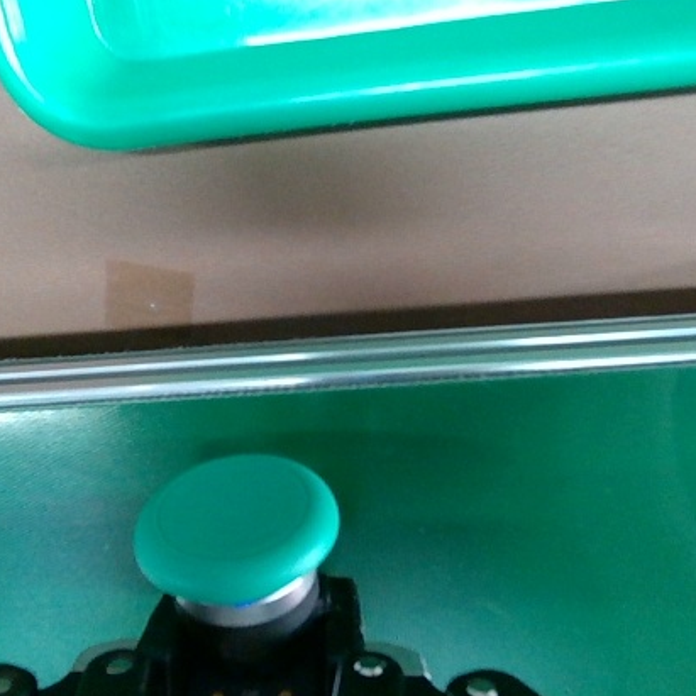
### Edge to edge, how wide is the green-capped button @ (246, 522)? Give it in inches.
roughly 1.6 inches

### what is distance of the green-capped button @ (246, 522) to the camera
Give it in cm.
13.1 centimeters.

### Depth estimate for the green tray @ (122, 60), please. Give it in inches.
7.2 inches from the camera.

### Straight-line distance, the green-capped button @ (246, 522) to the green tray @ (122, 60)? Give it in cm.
About 13.4 centimeters apart.

